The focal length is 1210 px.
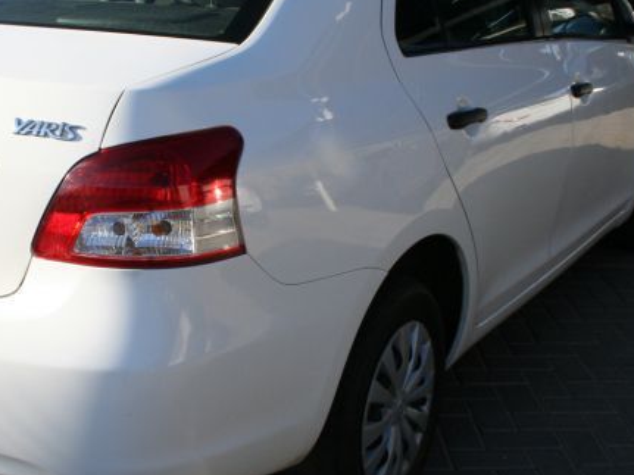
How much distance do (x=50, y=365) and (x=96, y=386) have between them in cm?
11

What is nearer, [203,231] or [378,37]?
[203,231]

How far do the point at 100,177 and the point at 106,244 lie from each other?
14 centimetres

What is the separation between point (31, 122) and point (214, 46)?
509mm

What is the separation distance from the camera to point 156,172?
2.44 m

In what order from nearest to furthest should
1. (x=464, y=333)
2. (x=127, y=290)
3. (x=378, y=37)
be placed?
(x=127, y=290), (x=378, y=37), (x=464, y=333)

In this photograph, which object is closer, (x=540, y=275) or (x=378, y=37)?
(x=378, y=37)

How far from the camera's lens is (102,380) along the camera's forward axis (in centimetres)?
241

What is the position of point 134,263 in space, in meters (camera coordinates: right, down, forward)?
(-0.37, 0.05, 2.43)

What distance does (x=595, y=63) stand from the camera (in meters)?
4.62

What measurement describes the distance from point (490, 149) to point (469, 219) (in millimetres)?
236

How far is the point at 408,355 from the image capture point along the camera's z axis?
10.8 ft

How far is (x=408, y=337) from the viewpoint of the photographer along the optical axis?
328cm

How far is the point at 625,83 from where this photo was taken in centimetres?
500

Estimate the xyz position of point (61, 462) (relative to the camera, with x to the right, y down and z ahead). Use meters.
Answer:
(-0.53, 0.47, 2.50)

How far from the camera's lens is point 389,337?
3117 mm

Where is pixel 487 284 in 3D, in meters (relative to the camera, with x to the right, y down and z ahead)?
(0.52, 0.14, 3.78)

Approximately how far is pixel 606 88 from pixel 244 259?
259cm

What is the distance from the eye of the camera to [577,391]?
4.36m

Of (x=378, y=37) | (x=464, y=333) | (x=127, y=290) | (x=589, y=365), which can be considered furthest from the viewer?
(x=589, y=365)

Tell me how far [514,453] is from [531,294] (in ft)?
2.24

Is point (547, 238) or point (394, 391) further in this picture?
point (547, 238)

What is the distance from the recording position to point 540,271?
431cm
